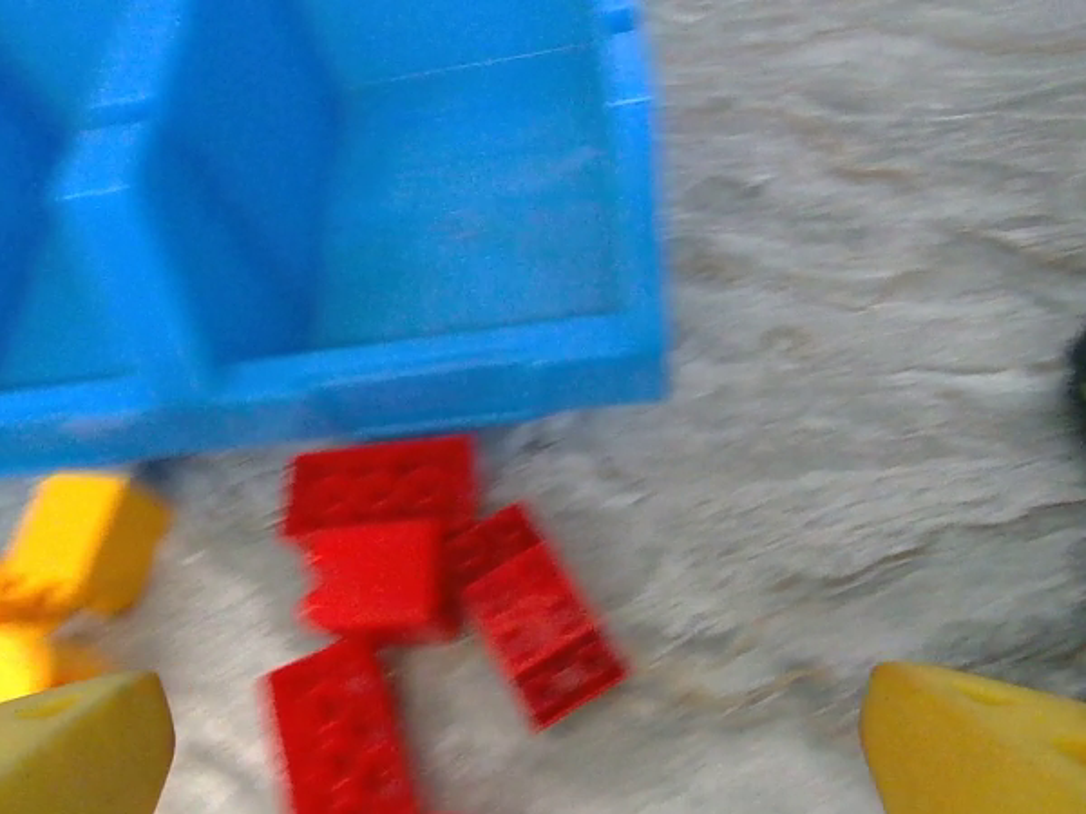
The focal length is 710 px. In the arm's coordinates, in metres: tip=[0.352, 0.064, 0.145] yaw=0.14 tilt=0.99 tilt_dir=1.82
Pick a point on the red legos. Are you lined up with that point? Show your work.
Red legos: pixel (381, 543)
Spot straight below the gripper: (596, 784)
Offset right in the picture ≈ -0.058 m
Offset up in the picture ≈ 0.067 m
Picture right, in the arm's axes = (cos(yaw), sin(yaw)) = (cos(0.14), sin(0.14)) = (0.990, 0.140)
Picture up, in the arm's axes = (-sin(yaw), cos(yaw)) = (-0.140, 0.990)
Move = offset right · picture right + offset up · picture up = -0.058 · (0.990, 0.140) + 0.067 · (-0.140, 0.990) = (-0.067, 0.058) m
New position = tip + move = (0.352, 0.064) + (-0.067, 0.058) = (0.285, 0.122) m
Distance to move = √((-0.067)² + 0.058²) = 0.089 m
Lined up (within 0.02 m)? 0.089 ≥ 0.02, so no
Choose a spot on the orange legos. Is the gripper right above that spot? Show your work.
Orange legos: pixel (55, 543)
Spot straight below the gripper: (596, 784)
Offset right in the picture ≈ -0.174 m
Offset up in the picture ≈ 0.075 m
Picture right, in the arm's axes = (cos(yaw), sin(yaw)) = (cos(0.14), sin(0.14)) = (0.990, 0.140)
Picture up, in the arm's axes = (-sin(yaw), cos(yaw)) = (-0.140, 0.990)
Move = offset right · picture right + offset up · picture up = -0.174 · (0.990, 0.140) + 0.075 · (-0.140, 0.990) = (-0.183, 0.050) m
New position = tip + move = (0.352, 0.064) + (-0.183, 0.050) = (0.169, 0.114) m
Distance to move = √((-0.183)² + 0.050²) = 0.190 m
Lined up (within 0.02 m)? 0.190 ≥ 0.02, so no
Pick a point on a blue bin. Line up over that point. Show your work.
Blue bin: pixel (381, 389)
Spot straight below the gripper: (596, 784)
Offset right in the picture ≈ -0.055 m
Offset up in the picture ≈ 0.111 m
Picture right, in the arm's axes = (cos(yaw), sin(yaw)) = (cos(0.14), sin(0.14)) = (0.990, 0.140)
Picture up, in the arm's axes = (-sin(yaw), cos(yaw)) = (-0.140, 0.990)
Move = offset right · picture right + offset up · picture up = -0.055 · (0.990, 0.140) + 0.111 · (-0.140, 0.990) = (-0.070, 0.102) m
New position = tip + move = (0.352, 0.064) + (-0.070, 0.102) = (0.282, 0.166) m
Distance to move = √((-0.070)² + 0.102²) = 0.124 m
Lined up to begin with (within 0.02 m)? 0.124 ≥ 0.02, so no
